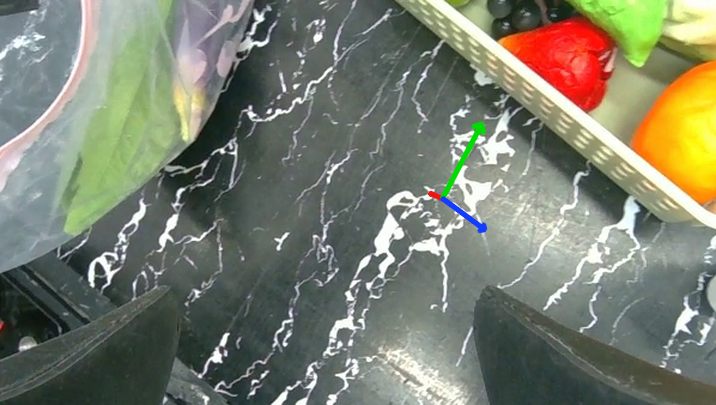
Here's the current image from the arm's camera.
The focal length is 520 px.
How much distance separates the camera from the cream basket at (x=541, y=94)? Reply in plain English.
From the viewpoint of this photo, the cream basket at (x=541, y=94) is 30.7 cm away.

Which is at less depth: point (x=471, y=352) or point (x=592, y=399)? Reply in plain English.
For point (x=471, y=352) versus point (x=592, y=399), closer to the camera is point (x=592, y=399).

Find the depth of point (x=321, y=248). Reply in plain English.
Along the camera's viewing axis, point (x=321, y=248) is 39.6 cm out.

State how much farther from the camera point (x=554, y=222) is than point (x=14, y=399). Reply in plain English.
The front-to-back separation from point (x=14, y=399) back to point (x=554, y=222) is 29.0 cm.

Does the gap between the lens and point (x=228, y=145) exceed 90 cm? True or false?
false

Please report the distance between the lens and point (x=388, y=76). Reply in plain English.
The z-distance from the camera to point (x=388, y=76) is 39.9 cm.

